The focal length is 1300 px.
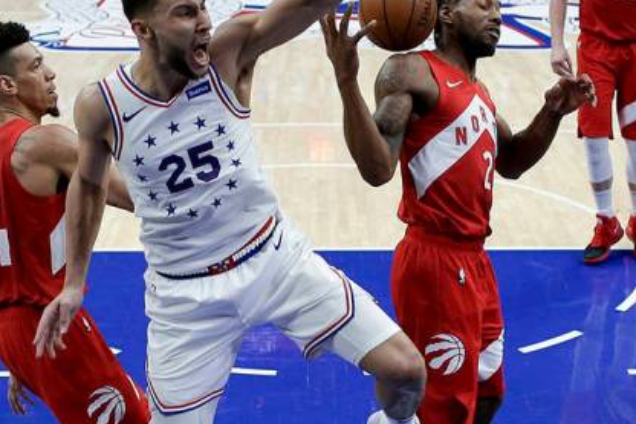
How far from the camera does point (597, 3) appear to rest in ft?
23.4

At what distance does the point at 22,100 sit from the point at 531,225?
422 centimetres

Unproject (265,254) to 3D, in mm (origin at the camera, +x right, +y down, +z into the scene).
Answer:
(-161, 130, 3952)

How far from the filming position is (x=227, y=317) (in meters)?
3.94

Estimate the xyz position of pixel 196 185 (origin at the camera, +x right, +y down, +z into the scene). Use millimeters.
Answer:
(-363, -77, 3863)

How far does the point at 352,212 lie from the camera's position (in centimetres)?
800

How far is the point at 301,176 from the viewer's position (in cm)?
861

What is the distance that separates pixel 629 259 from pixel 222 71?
3.99 m

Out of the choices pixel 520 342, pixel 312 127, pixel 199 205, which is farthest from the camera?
pixel 312 127

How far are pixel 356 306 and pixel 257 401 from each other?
1759 millimetres

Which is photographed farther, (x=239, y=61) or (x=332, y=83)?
(x=332, y=83)

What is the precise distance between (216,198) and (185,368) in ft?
1.71

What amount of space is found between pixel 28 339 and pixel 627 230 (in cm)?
430

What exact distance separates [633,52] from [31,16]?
27.2ft

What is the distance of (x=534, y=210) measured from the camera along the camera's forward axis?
26.4 ft

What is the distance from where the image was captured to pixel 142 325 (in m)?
6.37

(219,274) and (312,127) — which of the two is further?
(312,127)

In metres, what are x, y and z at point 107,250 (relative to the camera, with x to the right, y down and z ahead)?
(-1.20, 0.22, 7.38)

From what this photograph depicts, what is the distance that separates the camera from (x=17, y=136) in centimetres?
400

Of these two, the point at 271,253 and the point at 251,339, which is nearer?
the point at 271,253

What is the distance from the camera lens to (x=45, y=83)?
168 inches

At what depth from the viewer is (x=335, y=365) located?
6008 mm

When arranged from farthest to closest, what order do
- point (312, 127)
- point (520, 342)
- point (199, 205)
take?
1. point (312, 127)
2. point (520, 342)
3. point (199, 205)
